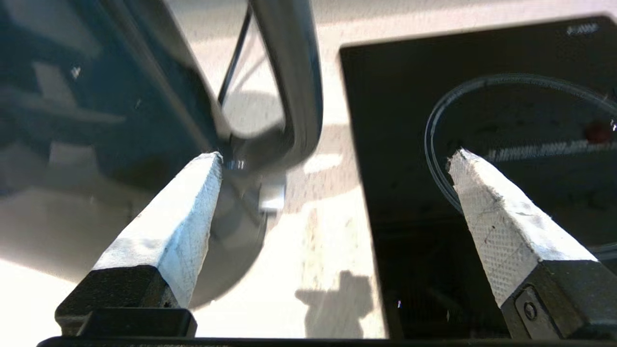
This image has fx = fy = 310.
proximity winner the point at <342, 188> vs the point at <554, 61> ... point at <342, 188>
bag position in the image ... Not found
lens-to-point at <355, 165> distance (cm) ... 31.7
depth reading for the hob near <482, 144> (cm) ... 31.5
